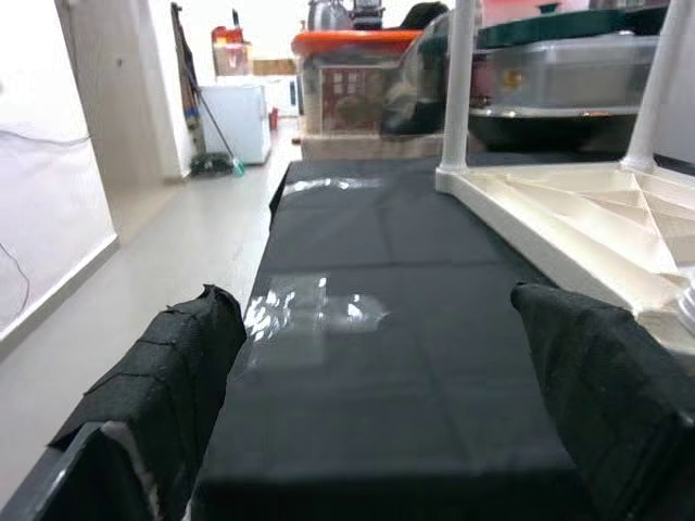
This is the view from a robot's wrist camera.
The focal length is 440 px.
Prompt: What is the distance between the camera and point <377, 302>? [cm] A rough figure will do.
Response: 42 cm

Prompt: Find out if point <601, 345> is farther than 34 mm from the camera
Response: yes

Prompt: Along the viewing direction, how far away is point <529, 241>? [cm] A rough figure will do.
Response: 50 cm

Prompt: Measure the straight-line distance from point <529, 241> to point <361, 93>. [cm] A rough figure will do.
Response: 100 cm

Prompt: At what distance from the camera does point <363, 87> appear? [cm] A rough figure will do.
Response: 135 cm

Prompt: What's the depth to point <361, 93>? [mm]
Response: 1353 mm

